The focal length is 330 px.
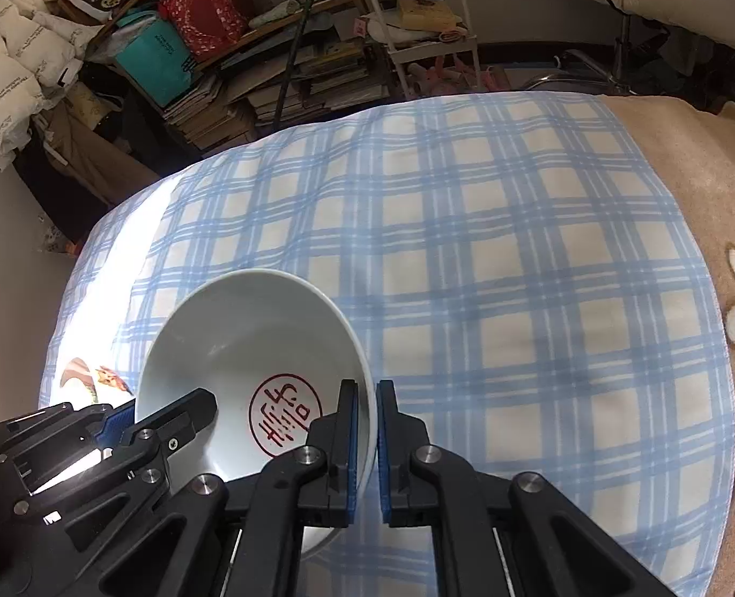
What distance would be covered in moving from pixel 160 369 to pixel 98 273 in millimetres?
379

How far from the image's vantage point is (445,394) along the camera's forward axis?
167 mm

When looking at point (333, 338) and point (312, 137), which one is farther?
point (312, 137)

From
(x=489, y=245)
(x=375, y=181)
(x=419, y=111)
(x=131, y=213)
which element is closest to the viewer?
(x=489, y=245)

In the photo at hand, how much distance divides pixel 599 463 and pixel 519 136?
23.3 centimetres

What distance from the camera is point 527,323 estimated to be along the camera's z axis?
164 mm

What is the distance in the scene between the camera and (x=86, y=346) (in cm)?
29.9

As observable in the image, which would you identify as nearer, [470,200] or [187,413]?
[187,413]

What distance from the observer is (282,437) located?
14.1cm

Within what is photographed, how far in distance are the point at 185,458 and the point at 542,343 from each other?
18.7 cm

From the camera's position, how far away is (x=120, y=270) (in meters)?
0.332

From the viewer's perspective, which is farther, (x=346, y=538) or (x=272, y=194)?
(x=272, y=194)

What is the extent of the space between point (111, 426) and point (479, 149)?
0.955 ft

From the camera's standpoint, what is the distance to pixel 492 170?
214 millimetres

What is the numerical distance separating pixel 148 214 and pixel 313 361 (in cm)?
36.6

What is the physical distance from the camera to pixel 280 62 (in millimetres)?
737

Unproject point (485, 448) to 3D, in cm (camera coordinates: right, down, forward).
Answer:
(6.0, 7.5, 14.7)

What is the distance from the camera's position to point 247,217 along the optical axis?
0.914 ft

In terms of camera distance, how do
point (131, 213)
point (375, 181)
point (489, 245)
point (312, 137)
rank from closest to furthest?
point (489, 245) < point (375, 181) < point (312, 137) < point (131, 213)

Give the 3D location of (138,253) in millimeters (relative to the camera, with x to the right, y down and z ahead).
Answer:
(-274, -55, 325)

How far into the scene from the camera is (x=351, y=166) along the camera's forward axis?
10.02 inches

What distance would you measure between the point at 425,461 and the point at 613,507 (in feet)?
0.427

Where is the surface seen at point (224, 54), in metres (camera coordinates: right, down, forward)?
(-0.385, -0.664, 0.654)
